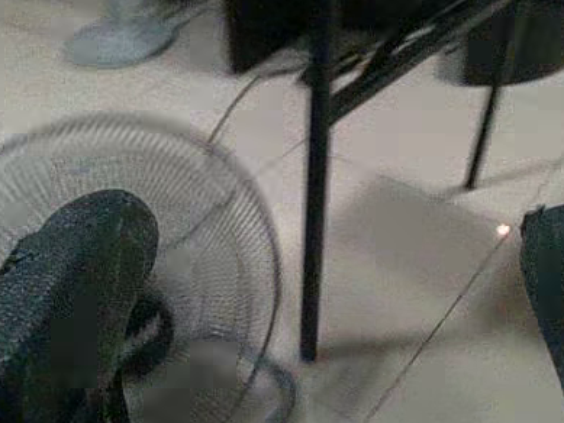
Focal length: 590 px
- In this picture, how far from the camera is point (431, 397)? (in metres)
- 0.917 metres
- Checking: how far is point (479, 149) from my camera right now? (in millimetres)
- 1210 millimetres
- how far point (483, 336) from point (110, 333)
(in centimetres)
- 99.6 centimetres
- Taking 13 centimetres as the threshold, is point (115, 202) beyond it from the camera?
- no
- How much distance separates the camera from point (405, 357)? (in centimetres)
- 97.0 centimetres
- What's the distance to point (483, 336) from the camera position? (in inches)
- 39.0 inches
